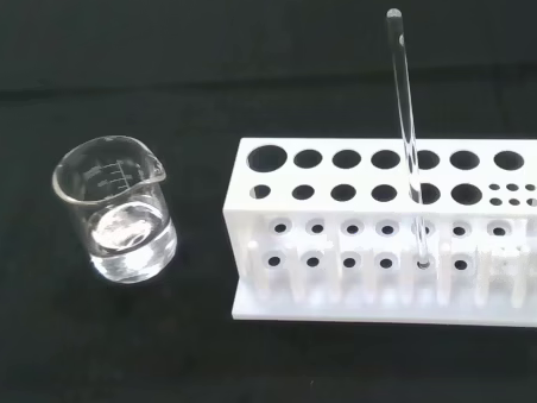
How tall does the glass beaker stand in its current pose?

9.8 cm.

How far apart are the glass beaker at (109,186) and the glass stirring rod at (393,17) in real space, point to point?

30.2 cm.

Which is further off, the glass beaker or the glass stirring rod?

The glass beaker.

